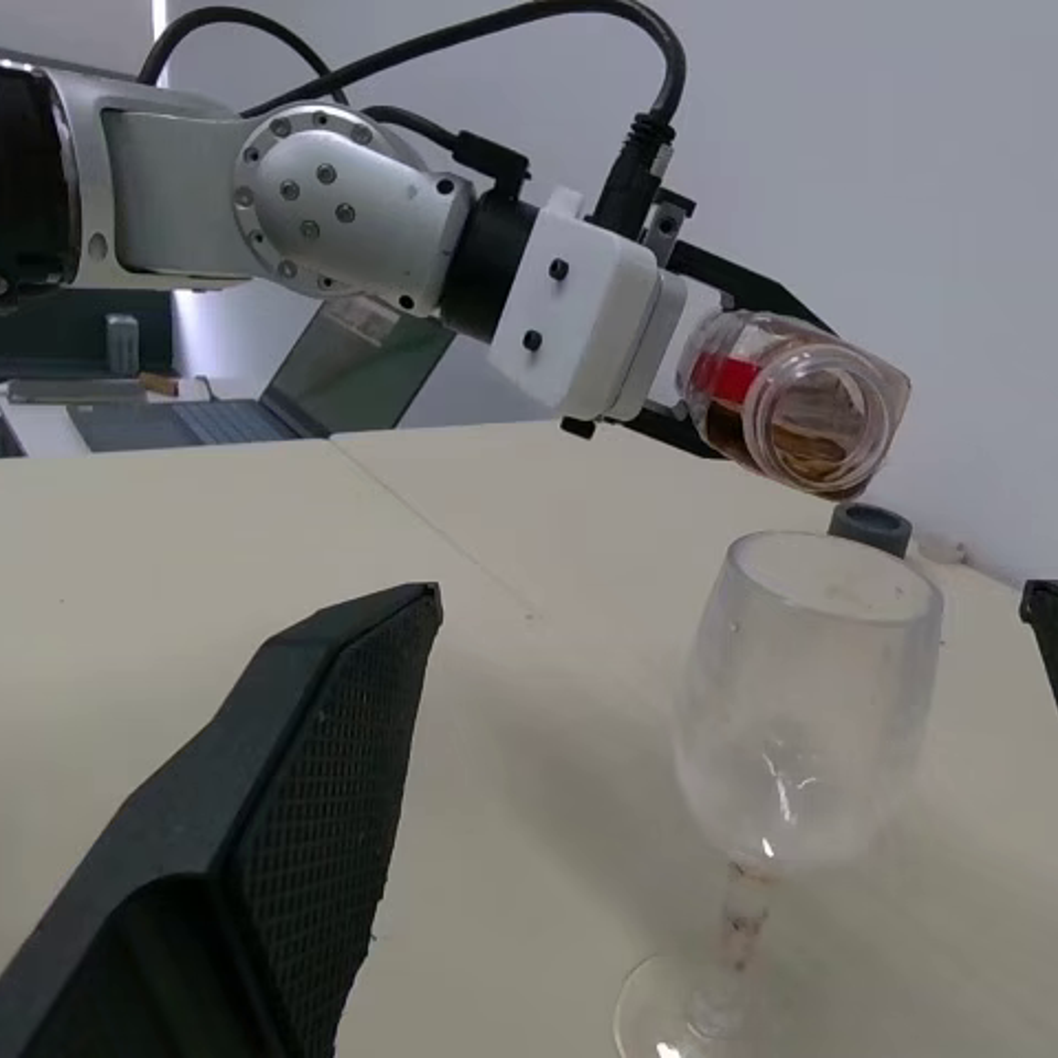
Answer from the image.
Jaw opening for the amber drink at (814, 435)? Answer in a sentence. A gripper closing on the amber drink at (814, 435) needs an opening of about 4.4 cm.
